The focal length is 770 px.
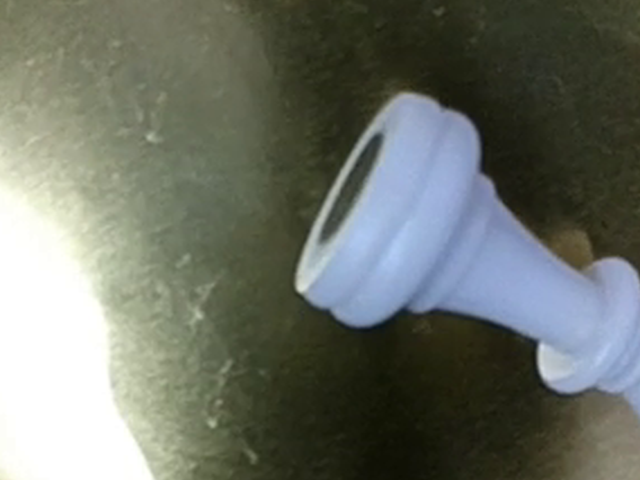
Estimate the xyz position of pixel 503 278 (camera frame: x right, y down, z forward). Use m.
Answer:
(0.014, 0.003, 0.059)

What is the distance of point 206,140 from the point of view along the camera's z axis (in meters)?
0.070

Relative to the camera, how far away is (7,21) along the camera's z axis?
6.7 cm

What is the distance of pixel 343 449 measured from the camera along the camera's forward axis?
3.02 inches

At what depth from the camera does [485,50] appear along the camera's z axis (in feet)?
0.221

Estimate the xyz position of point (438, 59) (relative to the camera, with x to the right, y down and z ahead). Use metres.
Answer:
(0.010, -0.016, 0.068)

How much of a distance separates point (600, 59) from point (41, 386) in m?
0.064

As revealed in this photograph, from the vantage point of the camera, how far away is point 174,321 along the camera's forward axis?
0.242 feet

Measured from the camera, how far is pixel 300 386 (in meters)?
0.075

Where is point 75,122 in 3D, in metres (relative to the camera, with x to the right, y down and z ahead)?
(-0.023, -0.011, 0.069)

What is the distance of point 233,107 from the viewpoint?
69 mm

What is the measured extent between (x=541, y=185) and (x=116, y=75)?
40mm

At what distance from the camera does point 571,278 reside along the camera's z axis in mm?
62

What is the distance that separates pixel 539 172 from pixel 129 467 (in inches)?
2.02

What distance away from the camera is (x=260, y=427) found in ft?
0.250

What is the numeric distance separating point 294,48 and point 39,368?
41mm

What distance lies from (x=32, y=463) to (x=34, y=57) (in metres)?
0.043
